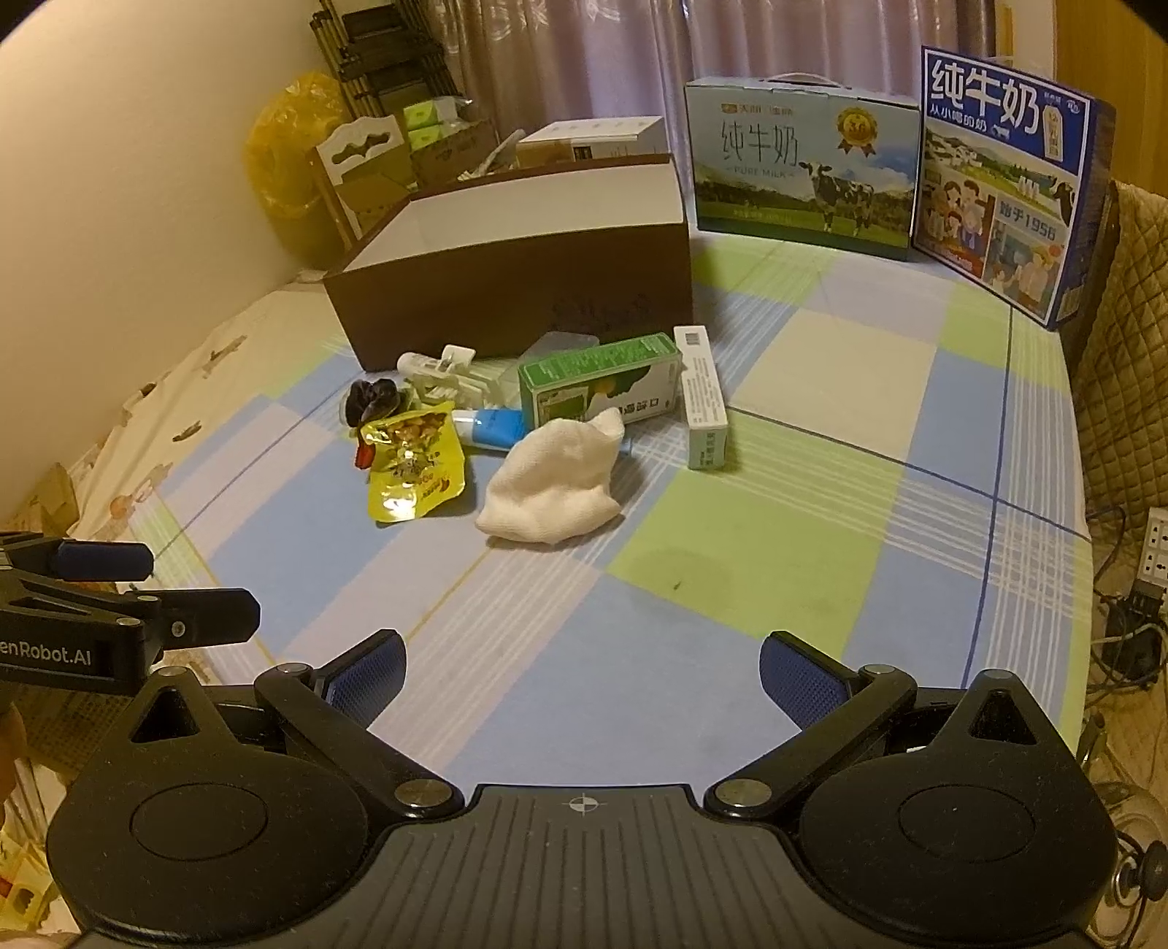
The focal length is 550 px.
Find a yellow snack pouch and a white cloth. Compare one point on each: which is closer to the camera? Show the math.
Yellow snack pouch: at (420, 466), depth ≈ 39.4 cm
White cloth: at (549, 492), depth ≈ 34.4 cm
Depths: 34.4 < 39.4
Answer: white cloth
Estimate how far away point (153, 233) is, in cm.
113.6
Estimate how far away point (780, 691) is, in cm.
11.5
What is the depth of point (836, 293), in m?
0.50
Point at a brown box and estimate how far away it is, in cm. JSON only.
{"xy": [496, 261], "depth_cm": 42.8}
